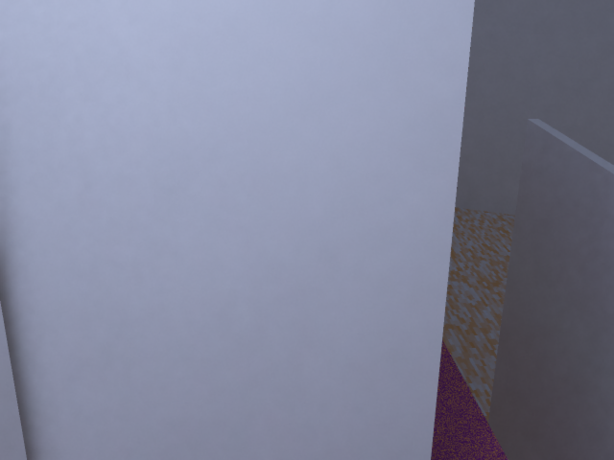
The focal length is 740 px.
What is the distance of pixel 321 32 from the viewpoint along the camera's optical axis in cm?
40.8

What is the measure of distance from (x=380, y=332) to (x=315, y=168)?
12.8 centimetres

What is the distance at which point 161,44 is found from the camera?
0.387 meters

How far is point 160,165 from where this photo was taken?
41.2 cm

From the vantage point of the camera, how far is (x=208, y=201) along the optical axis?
0.428 metres

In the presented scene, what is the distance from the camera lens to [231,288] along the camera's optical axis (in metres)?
0.453

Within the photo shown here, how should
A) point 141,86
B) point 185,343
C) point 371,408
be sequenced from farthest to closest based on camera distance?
point 371,408 > point 185,343 > point 141,86

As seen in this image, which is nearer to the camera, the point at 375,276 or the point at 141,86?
the point at 141,86

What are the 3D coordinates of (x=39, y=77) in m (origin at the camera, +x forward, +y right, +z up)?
(0.377, -0.136, 0.078)

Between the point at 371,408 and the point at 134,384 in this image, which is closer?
the point at 134,384

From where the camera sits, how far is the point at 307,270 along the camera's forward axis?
46.3 cm

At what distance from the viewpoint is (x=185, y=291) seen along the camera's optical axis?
445 mm

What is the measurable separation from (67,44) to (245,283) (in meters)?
0.171

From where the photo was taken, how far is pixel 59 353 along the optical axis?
43.8 cm

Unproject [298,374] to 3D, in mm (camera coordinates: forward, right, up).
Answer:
(491, -5, -96)

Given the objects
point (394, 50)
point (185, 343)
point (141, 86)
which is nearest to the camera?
point (141, 86)

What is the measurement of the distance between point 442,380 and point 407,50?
27.32 inches

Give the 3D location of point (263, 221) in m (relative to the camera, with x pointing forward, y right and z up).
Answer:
(0.442, -0.026, 0.005)

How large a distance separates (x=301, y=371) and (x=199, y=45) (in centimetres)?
22.2

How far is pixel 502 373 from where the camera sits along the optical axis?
1486mm

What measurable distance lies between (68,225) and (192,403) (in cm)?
14.5

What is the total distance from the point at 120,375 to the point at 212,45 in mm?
207
